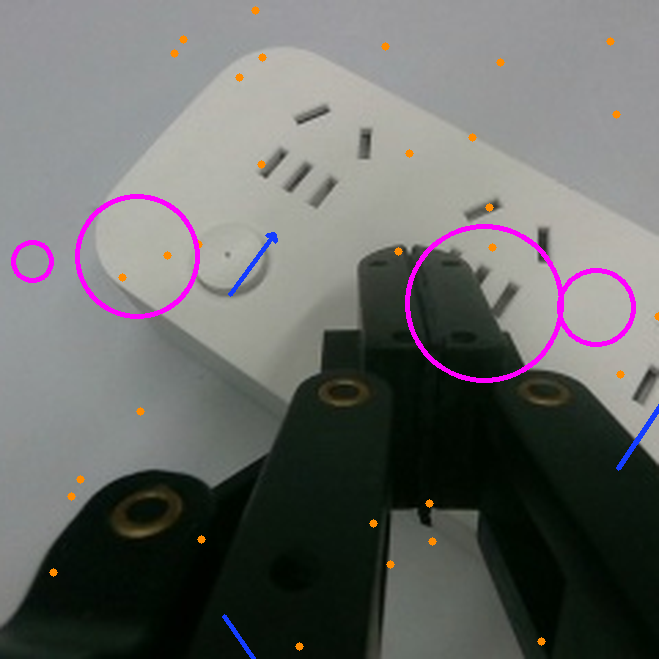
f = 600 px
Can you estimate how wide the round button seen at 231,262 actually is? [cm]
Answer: 1.5
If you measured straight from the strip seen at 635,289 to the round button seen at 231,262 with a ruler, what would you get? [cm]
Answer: 7.6
